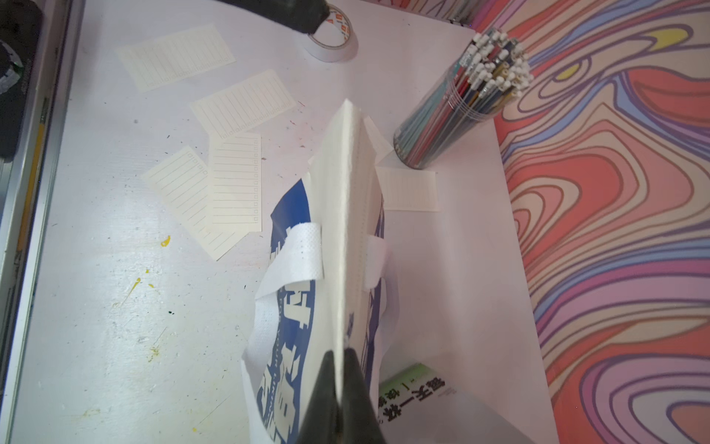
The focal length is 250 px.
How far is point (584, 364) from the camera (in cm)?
40.2
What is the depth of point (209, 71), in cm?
37.6
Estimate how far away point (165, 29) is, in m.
0.370
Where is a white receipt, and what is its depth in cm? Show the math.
Location: (257, 99)
Edges: (201, 124), (285, 88)
Apparent size = sqrt((285 - 201)**2 + (124 - 88)**2) = 91 px
True size ~ 13.8 cm
Depth = focal length * true size / apparent size = 250 * 13.8 / 91 = 37.9 cm
